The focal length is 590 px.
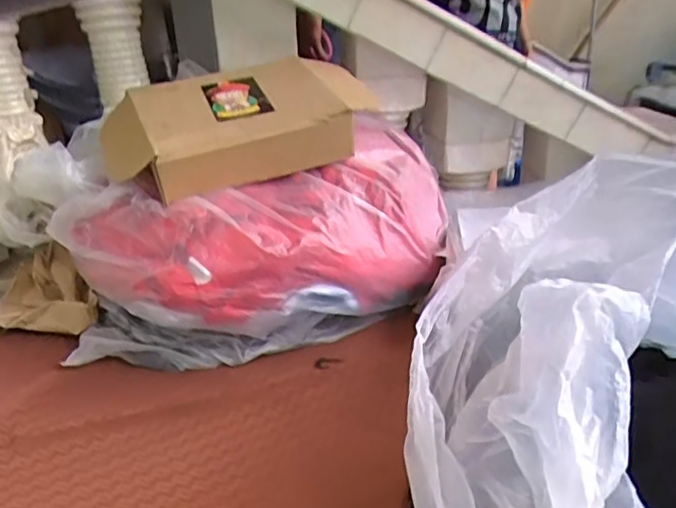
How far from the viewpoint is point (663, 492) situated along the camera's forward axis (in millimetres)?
476

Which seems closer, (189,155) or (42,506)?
(42,506)

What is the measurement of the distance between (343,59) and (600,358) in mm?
806

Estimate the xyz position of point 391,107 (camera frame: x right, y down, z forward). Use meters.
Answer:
(0.103, -0.281, 1.142)

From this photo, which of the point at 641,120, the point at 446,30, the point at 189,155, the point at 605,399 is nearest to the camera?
the point at 605,399

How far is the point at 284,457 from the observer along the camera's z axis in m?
0.666

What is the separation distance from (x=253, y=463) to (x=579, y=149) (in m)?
0.846

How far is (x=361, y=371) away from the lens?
78.1 centimetres

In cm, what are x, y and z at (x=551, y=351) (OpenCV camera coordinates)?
(18.0, 8.2, 50.1)

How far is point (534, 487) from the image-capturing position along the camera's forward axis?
496mm

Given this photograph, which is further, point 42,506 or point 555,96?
point 555,96

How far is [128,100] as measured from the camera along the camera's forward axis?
838 mm

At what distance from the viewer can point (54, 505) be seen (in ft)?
2.019

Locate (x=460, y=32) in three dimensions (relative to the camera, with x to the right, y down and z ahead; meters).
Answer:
(0.209, -0.377, 1.013)

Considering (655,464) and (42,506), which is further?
(42,506)

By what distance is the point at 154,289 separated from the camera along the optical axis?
0.701m

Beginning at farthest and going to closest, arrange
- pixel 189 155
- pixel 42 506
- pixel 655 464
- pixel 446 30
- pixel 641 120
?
pixel 641 120
pixel 446 30
pixel 189 155
pixel 42 506
pixel 655 464

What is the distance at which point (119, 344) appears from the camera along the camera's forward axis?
781mm

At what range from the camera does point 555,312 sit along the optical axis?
49.4 centimetres

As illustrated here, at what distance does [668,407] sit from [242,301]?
463mm

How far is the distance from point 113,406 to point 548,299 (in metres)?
0.523

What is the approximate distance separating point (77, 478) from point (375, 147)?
1.906ft

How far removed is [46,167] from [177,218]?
198mm
